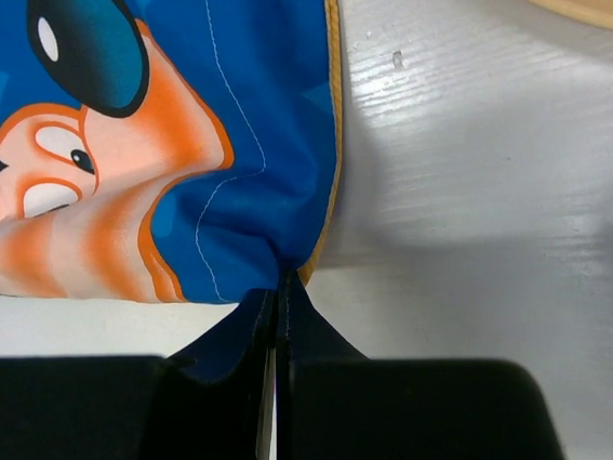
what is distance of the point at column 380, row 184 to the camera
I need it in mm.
152 mm
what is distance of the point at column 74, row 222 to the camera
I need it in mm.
212 mm
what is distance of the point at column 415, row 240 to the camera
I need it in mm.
152 mm
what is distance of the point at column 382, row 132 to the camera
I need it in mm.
147 mm
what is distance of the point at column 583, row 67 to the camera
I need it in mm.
115 mm
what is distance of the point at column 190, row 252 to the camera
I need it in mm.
165 mm
